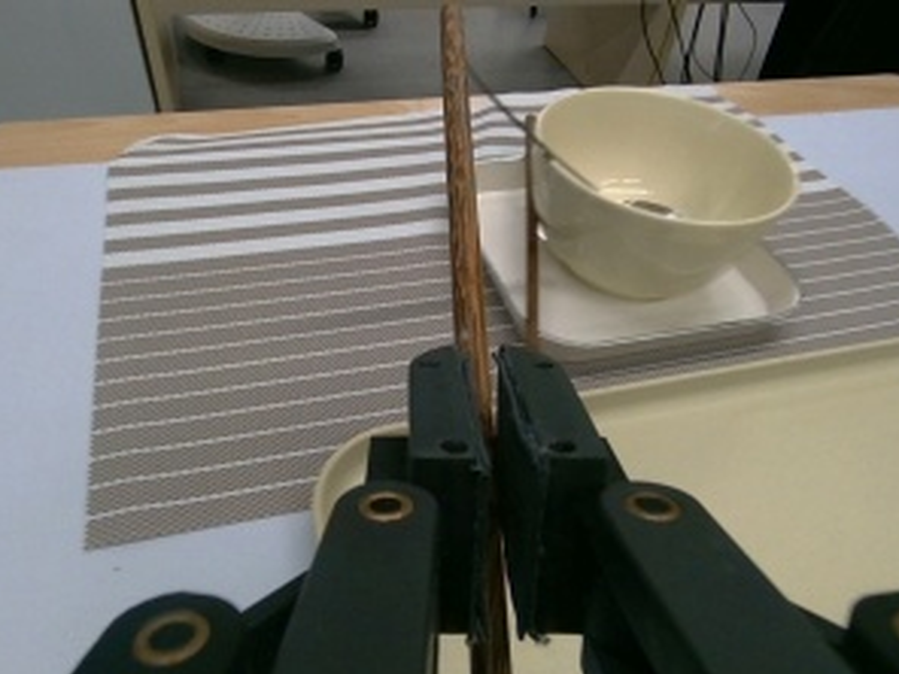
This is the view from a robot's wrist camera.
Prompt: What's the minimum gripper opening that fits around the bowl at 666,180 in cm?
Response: 11.4 centimetres

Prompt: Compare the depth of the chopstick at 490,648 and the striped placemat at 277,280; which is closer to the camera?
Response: The chopstick

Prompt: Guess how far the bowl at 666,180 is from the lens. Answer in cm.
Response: 35.4 centimetres

